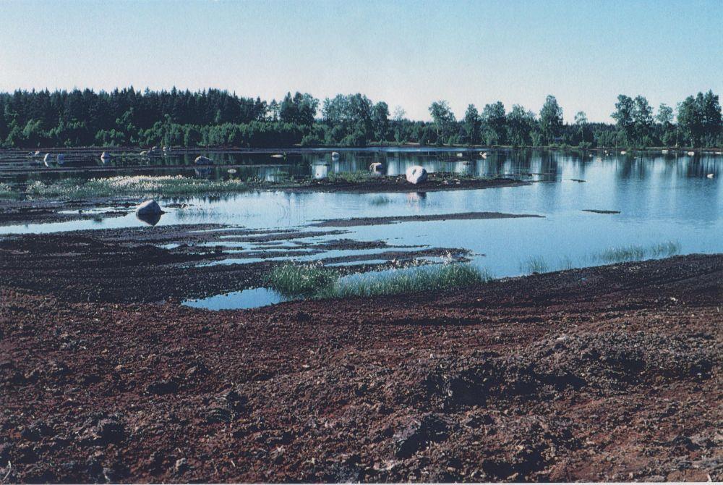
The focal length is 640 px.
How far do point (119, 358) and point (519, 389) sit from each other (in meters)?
6.88

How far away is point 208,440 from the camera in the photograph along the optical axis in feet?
26.3

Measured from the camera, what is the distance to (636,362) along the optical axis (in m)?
10.2

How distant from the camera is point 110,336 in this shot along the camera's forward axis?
12758 mm

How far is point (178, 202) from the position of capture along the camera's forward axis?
147 feet

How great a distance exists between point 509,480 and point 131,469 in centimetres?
429

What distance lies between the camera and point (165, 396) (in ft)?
31.7

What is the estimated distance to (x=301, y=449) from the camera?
7762 millimetres

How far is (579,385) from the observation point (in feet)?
31.3

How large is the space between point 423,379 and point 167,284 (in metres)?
13.3

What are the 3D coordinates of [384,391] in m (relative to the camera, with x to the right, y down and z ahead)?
(0.33, 2.16, 9.26)

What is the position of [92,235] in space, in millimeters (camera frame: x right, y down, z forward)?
(-12735, -326, 30250)

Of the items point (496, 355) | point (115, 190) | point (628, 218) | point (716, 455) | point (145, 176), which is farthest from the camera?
point (145, 176)

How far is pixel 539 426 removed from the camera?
7.98 m

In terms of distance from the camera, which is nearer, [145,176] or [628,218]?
[628,218]

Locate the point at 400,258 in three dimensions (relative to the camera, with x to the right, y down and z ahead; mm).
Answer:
(1542, 637, 24969)

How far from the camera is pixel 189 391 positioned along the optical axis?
997 cm

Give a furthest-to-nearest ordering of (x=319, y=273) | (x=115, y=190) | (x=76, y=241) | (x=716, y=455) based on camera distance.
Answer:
(x=115, y=190) > (x=76, y=241) > (x=319, y=273) > (x=716, y=455)

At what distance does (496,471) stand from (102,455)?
4.62 meters

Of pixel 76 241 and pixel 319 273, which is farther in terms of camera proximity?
pixel 76 241

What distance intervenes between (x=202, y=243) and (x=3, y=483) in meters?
21.8

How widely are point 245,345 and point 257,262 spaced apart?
476 inches

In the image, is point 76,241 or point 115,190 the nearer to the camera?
point 76,241
